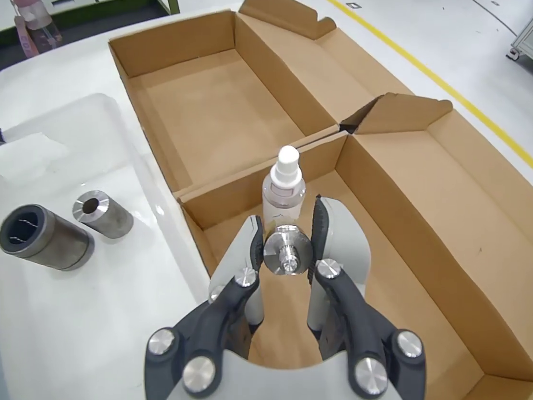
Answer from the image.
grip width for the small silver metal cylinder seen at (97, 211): 38 millimeters.
